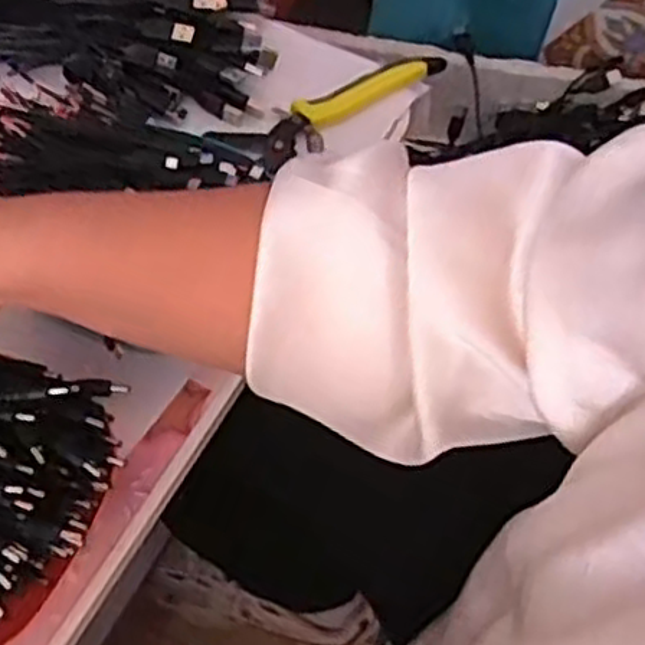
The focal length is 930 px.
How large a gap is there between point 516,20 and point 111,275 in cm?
67.7

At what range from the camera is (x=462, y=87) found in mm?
902

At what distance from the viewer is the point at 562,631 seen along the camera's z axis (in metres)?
0.300

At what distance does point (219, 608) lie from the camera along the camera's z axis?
2.882 ft

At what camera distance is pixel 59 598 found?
1.394 ft

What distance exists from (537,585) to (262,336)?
0.130m

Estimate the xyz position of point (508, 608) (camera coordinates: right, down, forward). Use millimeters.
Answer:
(64, 100, 341)

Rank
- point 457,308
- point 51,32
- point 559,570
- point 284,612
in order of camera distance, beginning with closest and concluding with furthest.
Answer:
point 559,570, point 457,308, point 51,32, point 284,612

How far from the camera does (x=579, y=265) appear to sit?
320 mm

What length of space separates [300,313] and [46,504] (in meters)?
0.142

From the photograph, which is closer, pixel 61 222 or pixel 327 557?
pixel 61 222

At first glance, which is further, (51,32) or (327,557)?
(327,557)

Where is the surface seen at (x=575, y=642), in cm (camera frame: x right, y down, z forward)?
(7.4, 9.4, 29.2)

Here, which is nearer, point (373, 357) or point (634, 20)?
point (373, 357)

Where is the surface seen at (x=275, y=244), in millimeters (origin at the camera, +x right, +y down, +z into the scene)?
(-18, -30, 345)

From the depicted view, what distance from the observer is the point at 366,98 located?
1.924 feet

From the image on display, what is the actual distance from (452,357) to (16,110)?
0.927 feet

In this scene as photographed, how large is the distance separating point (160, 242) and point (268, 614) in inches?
22.70

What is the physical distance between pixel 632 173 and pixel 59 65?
37.8 cm

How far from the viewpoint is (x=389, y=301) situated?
0.353 meters

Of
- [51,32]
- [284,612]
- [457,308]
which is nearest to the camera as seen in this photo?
[457,308]

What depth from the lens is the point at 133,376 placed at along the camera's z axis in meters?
0.442

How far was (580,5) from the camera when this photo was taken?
85.9 cm
